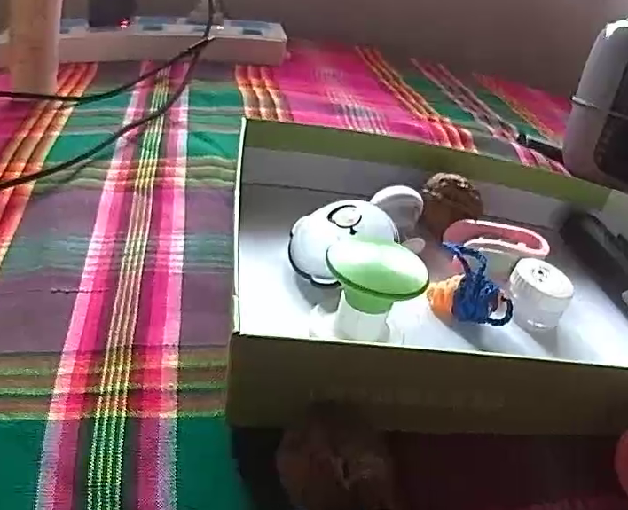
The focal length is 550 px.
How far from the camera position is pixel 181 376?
162 millimetres

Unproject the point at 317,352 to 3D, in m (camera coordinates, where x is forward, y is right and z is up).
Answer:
(0.131, 0.001, -0.024)

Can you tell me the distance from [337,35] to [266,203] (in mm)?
429

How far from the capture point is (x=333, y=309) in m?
0.196

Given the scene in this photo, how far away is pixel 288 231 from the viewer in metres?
0.234

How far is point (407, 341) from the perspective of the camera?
0.191 m

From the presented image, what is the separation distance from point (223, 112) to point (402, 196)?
0.526ft

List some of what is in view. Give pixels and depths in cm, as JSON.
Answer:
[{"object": "shallow green-sided box", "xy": [468, 402], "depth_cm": 14.8}, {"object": "brown ball", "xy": [334, 466], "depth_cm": 12.5}]

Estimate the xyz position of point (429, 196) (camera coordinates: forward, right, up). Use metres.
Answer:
(0.243, 0.051, 0.028)

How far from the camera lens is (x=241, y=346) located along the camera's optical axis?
0.128 metres

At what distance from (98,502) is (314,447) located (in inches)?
2.32

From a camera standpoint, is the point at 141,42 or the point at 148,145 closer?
the point at 148,145

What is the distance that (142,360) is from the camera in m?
0.164

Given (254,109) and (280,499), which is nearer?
(280,499)

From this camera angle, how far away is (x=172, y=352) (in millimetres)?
169

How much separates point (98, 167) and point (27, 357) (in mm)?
131

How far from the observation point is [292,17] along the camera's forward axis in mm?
586

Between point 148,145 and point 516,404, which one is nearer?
point 516,404
